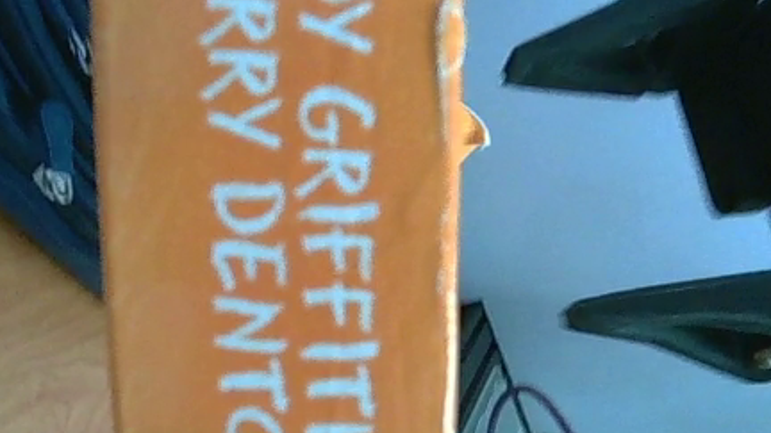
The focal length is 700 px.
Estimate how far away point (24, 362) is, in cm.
28.1
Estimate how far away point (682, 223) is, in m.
0.598
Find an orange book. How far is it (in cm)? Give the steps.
Location: (286, 130)
Edges: (109, 318), (455, 307)
Size in the image = √((455 - 109)² + (318 - 307)²) = 346 px
Actual size ≈ 2.3 cm
Distance = focal length × actual size / size in the image = 700 × 2.3 / 346 = 4.7 cm
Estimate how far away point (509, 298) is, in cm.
69.6
